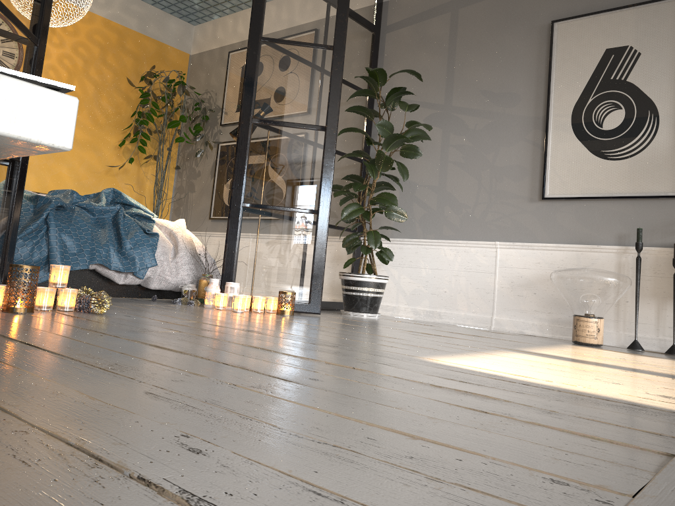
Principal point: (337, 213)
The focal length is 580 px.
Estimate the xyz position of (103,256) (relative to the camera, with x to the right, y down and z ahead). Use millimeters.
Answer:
(-1371, 254, 3412)

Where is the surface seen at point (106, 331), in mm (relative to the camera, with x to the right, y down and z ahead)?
(-782, 399, 1974)

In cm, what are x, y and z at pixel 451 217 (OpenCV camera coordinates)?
(84, 3, 428)

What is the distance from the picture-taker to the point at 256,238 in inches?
146

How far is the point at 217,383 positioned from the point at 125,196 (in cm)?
315

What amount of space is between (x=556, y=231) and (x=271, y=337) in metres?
2.30

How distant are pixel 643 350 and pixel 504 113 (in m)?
1.79

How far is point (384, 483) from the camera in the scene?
736 millimetres

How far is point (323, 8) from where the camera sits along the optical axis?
3909 mm

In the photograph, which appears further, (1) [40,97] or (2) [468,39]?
(2) [468,39]

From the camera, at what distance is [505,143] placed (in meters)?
4.09

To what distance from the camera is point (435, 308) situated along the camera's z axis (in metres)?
4.25

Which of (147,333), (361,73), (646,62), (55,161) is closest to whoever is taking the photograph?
(147,333)

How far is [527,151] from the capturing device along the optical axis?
13.1 ft

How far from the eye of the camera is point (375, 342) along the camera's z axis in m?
2.40

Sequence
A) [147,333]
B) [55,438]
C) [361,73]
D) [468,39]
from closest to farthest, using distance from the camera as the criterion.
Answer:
[55,438]
[147,333]
[468,39]
[361,73]

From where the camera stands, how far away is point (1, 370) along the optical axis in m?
1.19

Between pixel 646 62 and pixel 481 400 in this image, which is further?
pixel 646 62

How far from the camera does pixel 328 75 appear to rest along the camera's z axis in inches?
152

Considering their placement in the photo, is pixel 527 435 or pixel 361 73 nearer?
pixel 527 435

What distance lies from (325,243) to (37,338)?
2214 millimetres

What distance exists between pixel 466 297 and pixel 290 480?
11.6 feet

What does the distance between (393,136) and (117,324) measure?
2.15 meters
